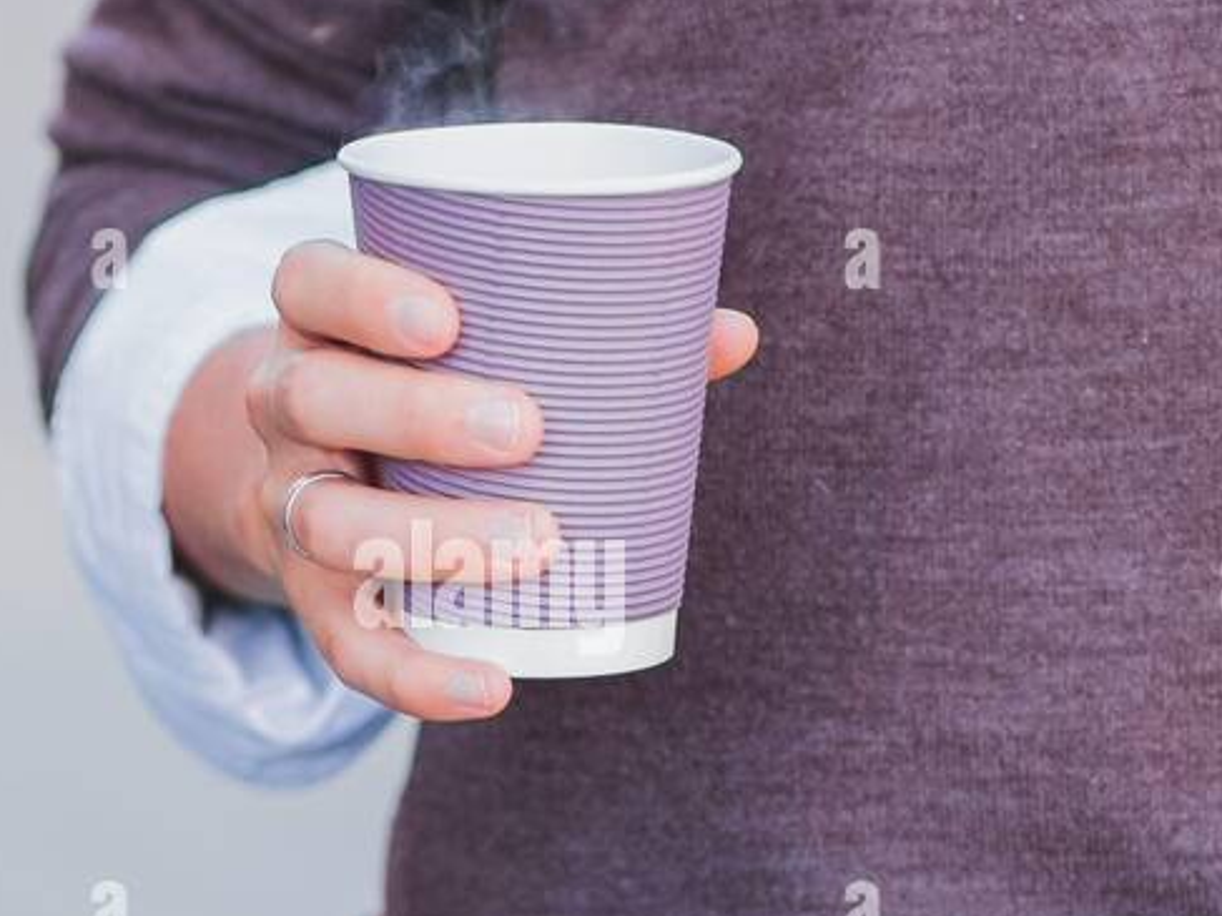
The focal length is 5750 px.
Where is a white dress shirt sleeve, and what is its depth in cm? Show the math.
Location: (116, 485)
Opposite edges: (174, 219), (219, 766)
Span in the image = sqrt((219 - 174)^2 + (766 - 219)^2) = 549 px
Actual span: about 14.2 cm
Distance = focal length * actual span / span in the image = 5750 * 14.2 / 549 = 148.7 cm
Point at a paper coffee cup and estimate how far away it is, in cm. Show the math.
Location: (585, 352)
Opposite edges: (545, 124), (585, 671)
Span in the image = sqrt((585 - 545)^2 + (671 - 124)^2) = 548 px
Actual span: about 12.1 cm
Distance = focal length * actual span / span in the image = 5750 * 12.1 / 548 = 127.0 cm
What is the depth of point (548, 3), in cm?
145.8
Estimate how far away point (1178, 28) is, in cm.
137.0
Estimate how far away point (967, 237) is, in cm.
138.0
